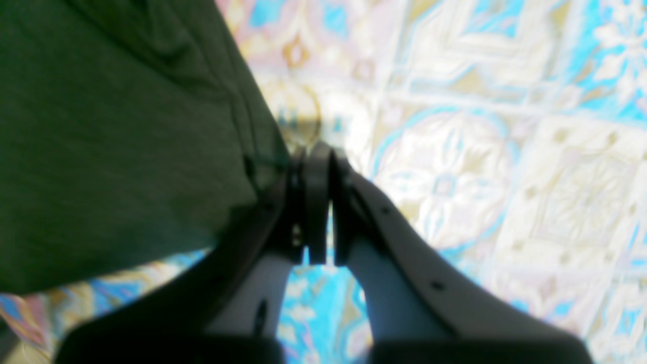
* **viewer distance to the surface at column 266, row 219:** 0.08 metres
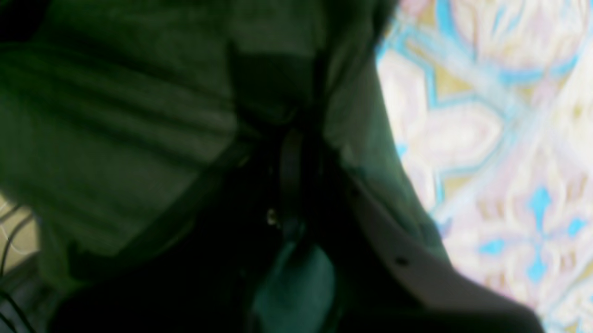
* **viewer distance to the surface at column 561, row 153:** 0.11 metres
